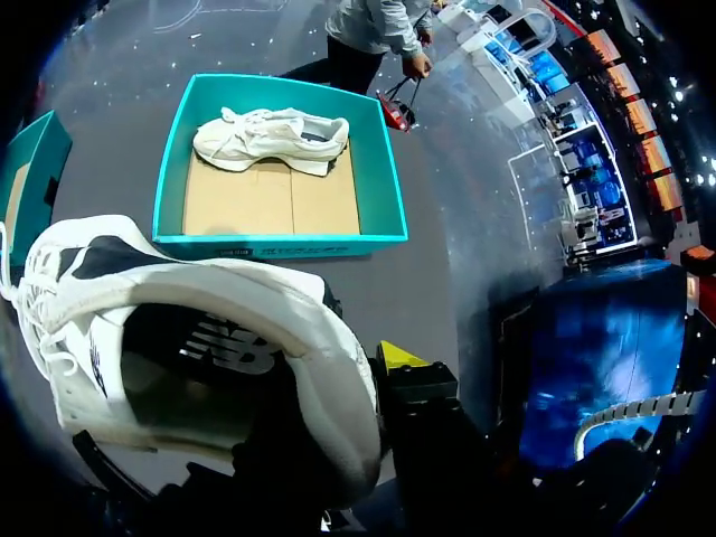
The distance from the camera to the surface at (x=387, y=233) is 411 millimetres.
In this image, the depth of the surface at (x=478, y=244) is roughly 2088 millimetres.
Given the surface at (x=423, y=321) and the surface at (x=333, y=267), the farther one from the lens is the surface at (x=423, y=321).
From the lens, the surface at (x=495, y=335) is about 2011 millimetres away.
